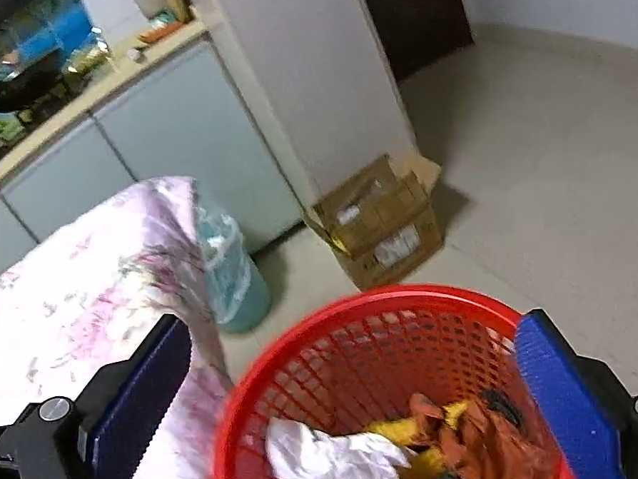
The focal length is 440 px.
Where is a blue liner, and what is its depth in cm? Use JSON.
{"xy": [231, 276], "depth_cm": 111.2}
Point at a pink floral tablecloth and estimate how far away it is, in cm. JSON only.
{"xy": [71, 319], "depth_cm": 35.2}
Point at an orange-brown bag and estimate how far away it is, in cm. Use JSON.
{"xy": [492, 455], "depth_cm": 21.5}
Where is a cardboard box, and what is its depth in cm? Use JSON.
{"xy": [377, 225], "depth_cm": 106.3}
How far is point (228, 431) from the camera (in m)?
0.23
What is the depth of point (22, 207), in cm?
97.2
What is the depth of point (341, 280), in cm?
123.9
